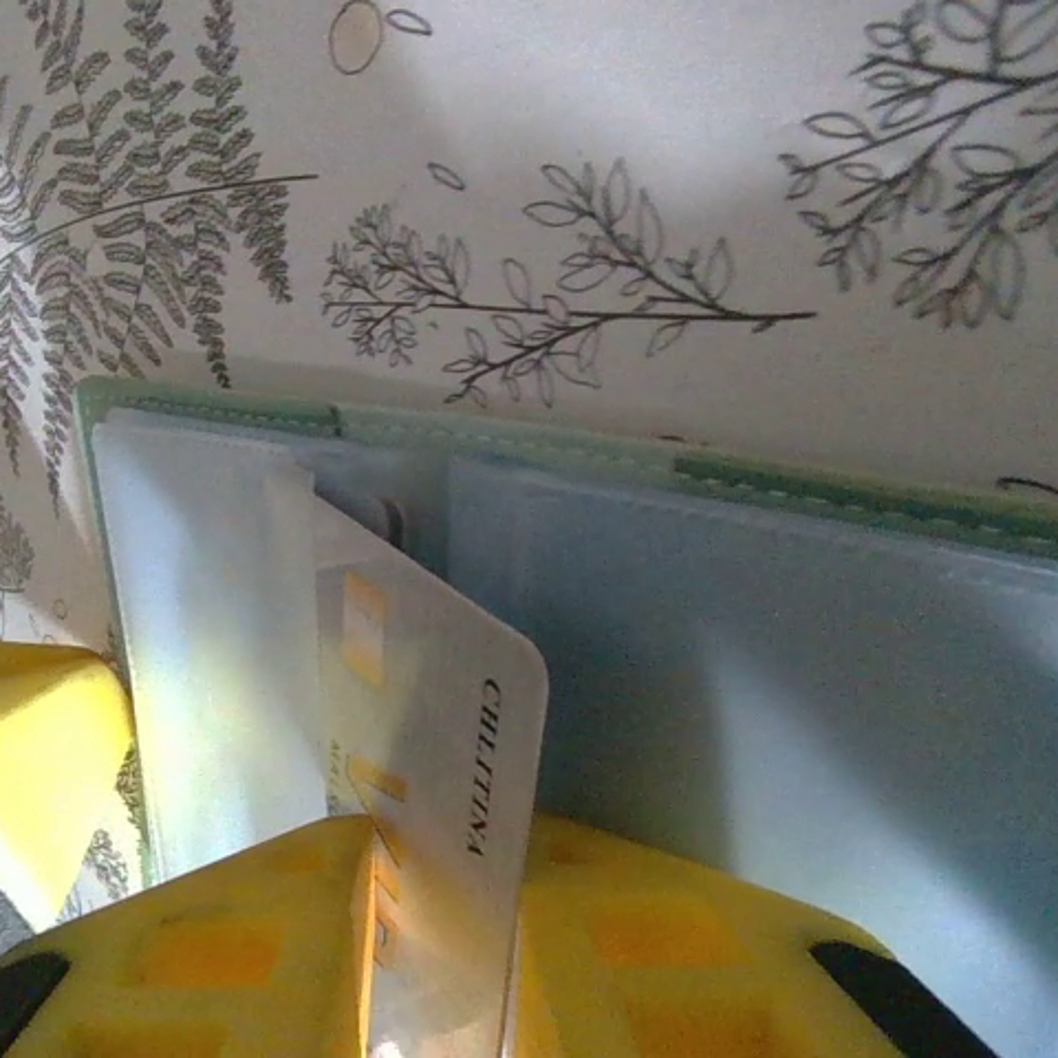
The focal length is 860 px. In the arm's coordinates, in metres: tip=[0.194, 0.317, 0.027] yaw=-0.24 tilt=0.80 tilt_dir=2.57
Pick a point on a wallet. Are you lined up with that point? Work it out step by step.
Wallet: at (770, 750)
Spot straight below the gripper: (433, 856)
Offset right in the image: about 0.030 m
Offset up in the image: about 0.018 m
Image right, in the arm's axes = (cos(yaw), sin(yaw)) = (cos(-0.24), sin(-0.24)) = (0.971, -0.238)
Image up, in the arm's axes = (-sin(yaw), cos(yaw)) = (0.238, 0.971)
Move = offset right * image right + offset up * image up = 0.030 * (0.971, -0.238) + 0.018 * (0.238, 0.971) = (0.033, 0.010) m
Target = tip + move = (0.194, 0.317) + (0.033, 0.010) = (0.227, 0.327) m
Length of the move = sqrt(0.033^2 + 0.010^2) = 0.034 m
Lined up (within 0.02 m)? 0.034 >= 0.02, so no
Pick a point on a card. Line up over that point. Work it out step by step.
Card: at (428, 728)
Spot straight below the gripper: (433, 856)
Offset right in the image: about 0.003 m
Offset up in the image: about 0.017 m
Image right, in the arm's axes = (cos(yaw), sin(yaw)) = (cos(-0.24), sin(-0.24)) = (0.971, -0.238)
Image up, in the arm's axes = (-sin(yaw), cos(yaw)) = (0.238, 0.971)
Move = offset right * image right + offset up * image up = 0.003 * (0.971, -0.238) + 0.017 * (0.238, 0.971) = (0.007, 0.016) m
Target = tip + move = (0.194, 0.317) + (0.007, 0.016) = (0.201, 0.333) m
Length of the move = sqrt(0.007^2 + 0.016^2) = 0.017 m
Lined up before the move (within 0.02 m)? 0.017 < 0.02, so yes
